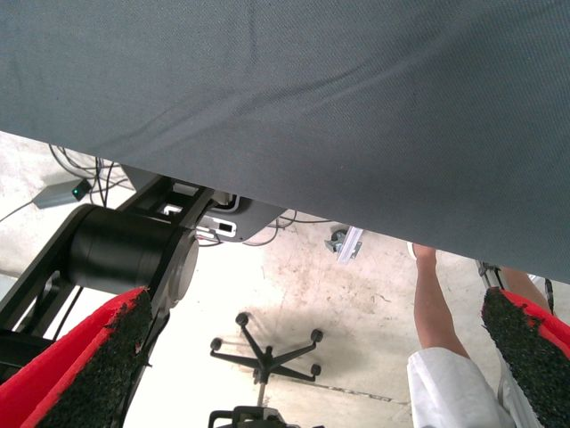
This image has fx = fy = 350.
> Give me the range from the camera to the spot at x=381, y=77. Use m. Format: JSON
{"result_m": 0.156}
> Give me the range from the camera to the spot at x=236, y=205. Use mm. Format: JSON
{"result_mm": 949}
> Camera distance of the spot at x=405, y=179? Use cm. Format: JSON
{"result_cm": 18.8}
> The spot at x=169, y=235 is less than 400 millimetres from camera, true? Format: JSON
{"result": false}
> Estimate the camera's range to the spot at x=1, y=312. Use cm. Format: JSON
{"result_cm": 37.7}
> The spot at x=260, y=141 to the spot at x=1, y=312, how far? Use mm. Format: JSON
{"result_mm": 388}
